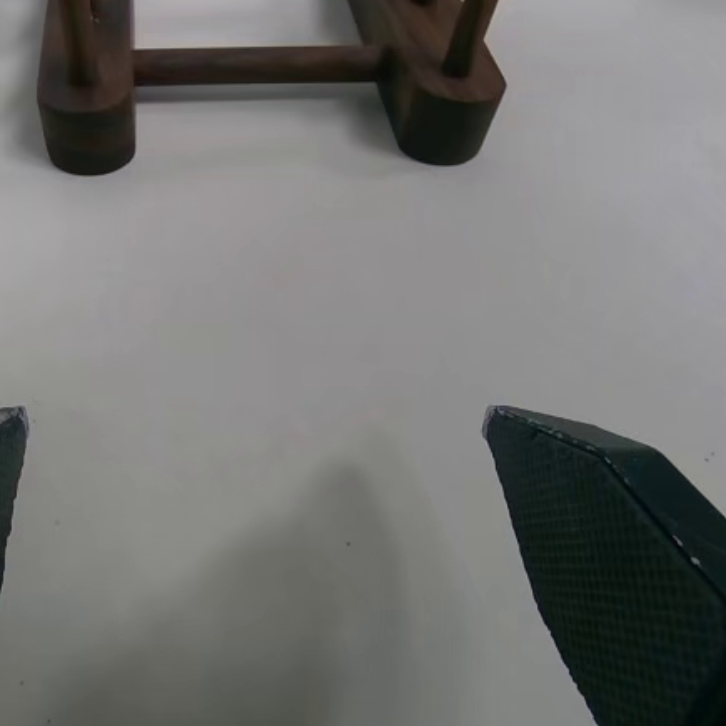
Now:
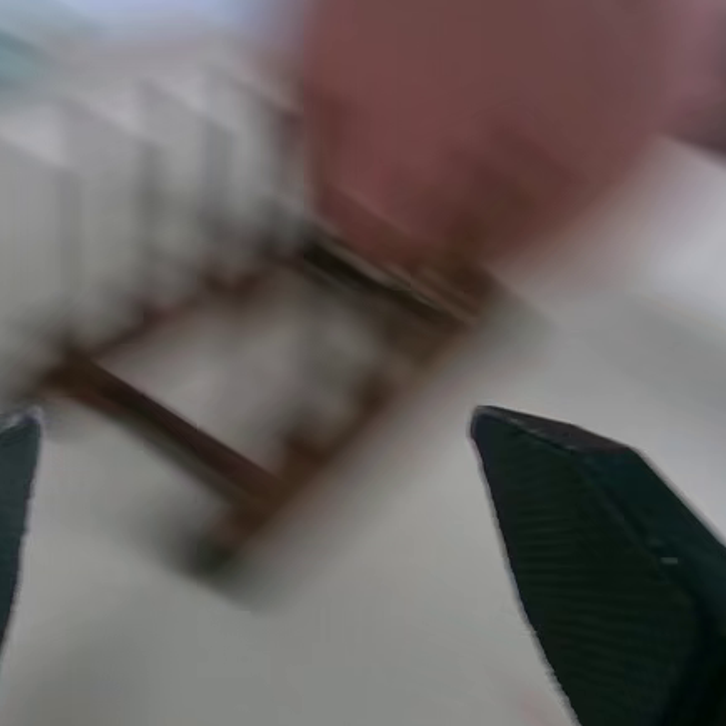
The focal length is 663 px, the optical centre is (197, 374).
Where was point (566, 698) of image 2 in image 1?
on the gripper
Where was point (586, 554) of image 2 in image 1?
on the gripper
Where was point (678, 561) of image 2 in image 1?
on the gripper
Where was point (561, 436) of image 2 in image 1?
on the gripper
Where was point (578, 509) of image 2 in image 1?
on the gripper
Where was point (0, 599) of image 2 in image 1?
on the gripper
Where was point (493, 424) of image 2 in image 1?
on the gripper
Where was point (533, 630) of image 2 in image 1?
on the gripper
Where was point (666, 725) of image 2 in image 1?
on the gripper
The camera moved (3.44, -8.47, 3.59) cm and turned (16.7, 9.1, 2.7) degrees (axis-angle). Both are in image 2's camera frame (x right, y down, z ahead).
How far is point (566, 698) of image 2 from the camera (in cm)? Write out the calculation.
Match in image 1: it moves with the camera, so can't triangulate
Depth ≈ 7.7 cm
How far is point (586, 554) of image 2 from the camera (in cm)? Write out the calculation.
Match in image 1: it moves with the camera, so can't triangulate
Depth ≈ 7.2 cm
